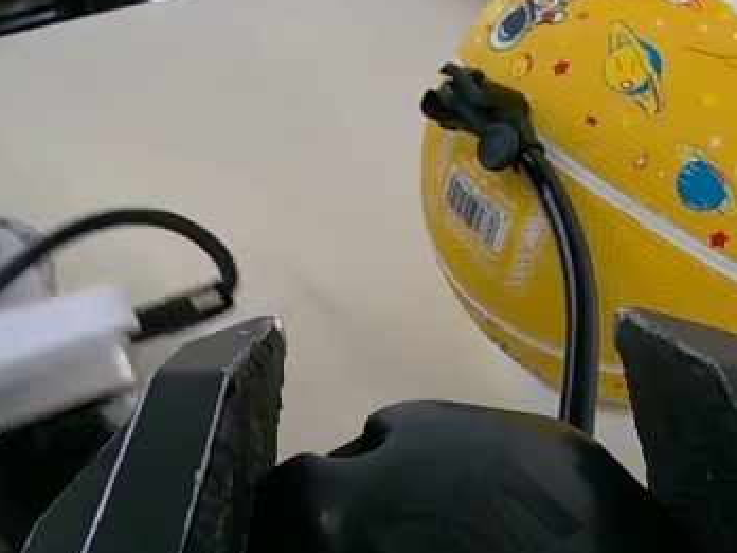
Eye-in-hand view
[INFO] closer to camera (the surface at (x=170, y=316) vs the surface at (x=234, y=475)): The surface at (x=234, y=475)
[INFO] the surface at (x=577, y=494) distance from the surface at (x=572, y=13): 20.3 centimeters
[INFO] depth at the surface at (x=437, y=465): 7.5 centimeters
